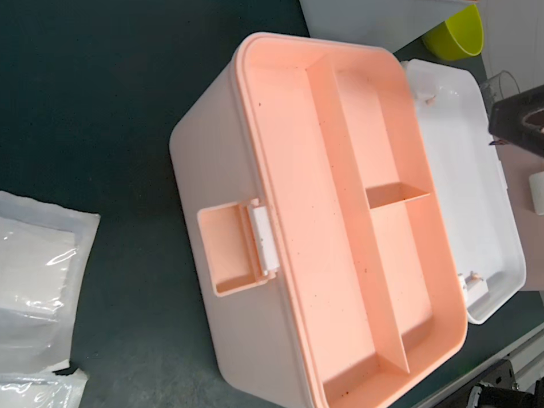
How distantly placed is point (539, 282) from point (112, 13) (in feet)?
1.672

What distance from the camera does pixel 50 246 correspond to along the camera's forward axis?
10.02 inches

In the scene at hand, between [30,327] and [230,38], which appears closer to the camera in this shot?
[30,327]

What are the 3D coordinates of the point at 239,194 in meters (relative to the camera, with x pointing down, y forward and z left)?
(-0.005, 0.227, 0.018)

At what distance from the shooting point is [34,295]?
0.801 ft

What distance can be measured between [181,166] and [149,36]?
110mm

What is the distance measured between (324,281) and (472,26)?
51.8 cm

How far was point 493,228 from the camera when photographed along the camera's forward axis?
390 millimetres

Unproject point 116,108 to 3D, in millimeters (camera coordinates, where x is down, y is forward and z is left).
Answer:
(-67, 300, 117)

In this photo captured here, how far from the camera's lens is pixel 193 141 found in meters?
0.274

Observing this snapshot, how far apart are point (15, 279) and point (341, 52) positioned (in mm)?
246

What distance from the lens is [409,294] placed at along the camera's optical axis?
278 mm

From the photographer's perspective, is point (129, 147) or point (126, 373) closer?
point (126, 373)

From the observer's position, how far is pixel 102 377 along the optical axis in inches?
10.11

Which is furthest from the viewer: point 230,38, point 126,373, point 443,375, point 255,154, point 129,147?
point 443,375

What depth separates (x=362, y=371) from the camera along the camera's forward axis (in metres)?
0.241

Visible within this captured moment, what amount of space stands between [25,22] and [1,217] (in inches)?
5.11

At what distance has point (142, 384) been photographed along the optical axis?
269mm

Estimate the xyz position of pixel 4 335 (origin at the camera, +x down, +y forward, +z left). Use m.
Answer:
(0.073, 0.232, 0.159)

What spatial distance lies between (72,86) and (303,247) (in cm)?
19.9

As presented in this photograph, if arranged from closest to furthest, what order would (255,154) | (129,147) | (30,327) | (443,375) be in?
(255,154) → (30,327) → (129,147) → (443,375)

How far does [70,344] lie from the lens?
0.247m

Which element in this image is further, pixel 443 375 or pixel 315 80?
pixel 443 375
